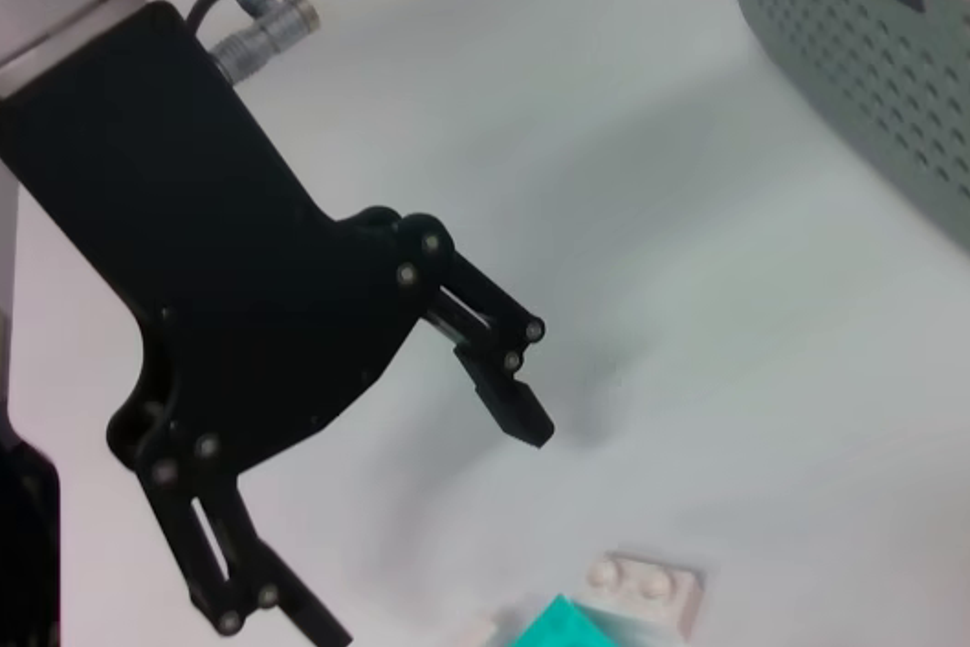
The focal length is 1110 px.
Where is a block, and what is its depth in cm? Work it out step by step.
Position in the image: (657, 594)
Edges: (588, 572), (697, 609)
Size in the image = sqrt((697 - 588)**2 + (609 - 572)**2) = 115 px
Actual size ~ 3.2 cm
Depth = focal length * actual size / size in the image = 1110 * 3.2 / 115 = 30.9 cm
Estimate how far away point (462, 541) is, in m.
0.340
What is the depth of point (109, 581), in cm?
38.1
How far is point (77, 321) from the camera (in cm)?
49.5
